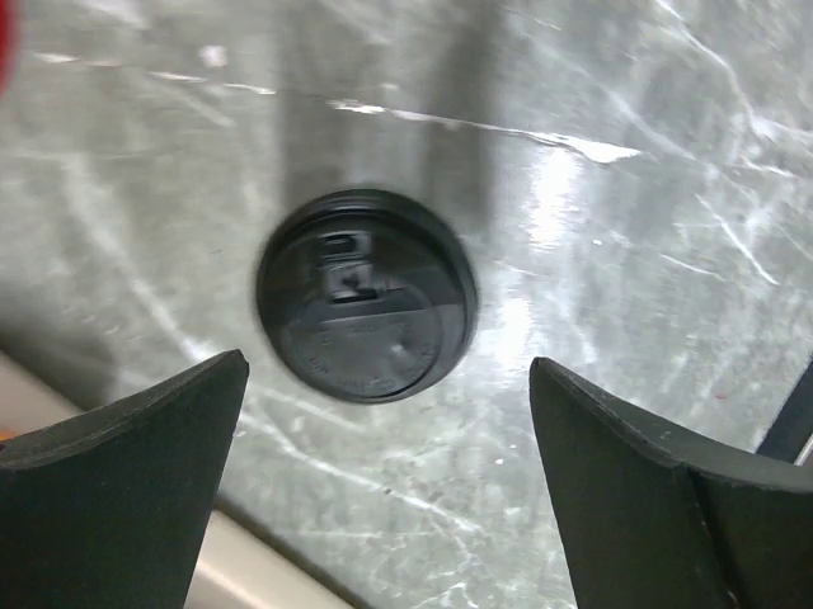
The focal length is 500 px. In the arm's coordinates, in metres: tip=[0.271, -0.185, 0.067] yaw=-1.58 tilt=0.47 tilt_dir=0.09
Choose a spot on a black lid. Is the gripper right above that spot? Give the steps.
Black lid: at (369, 294)
Spot straight below the gripper: (396, 306)
Gap right in the image ≈ -0.011 m
Gap up in the image ≈ 0.005 m
Image right, in the arm's axes = (cos(yaw), sin(yaw)) = (cos(-1.58), sin(-1.58)) = (-0.009, -1.000)
Image up, in the arm's axes = (-sin(yaw), cos(yaw)) = (1.000, -0.009)
Move = gap right × image right + gap up × image up = -0.011 × (-0.009, -1.000) + 0.005 × (1.000, -0.009) = (0.005, 0.011) m
New position = tip + move = (0.271, -0.185) + (0.005, 0.011) = (0.276, -0.174) m
Length of the move = √(0.005² + 0.011²) = 0.012 m
Lined up (within 0.02 m)? 0.012 < 0.02, so yes
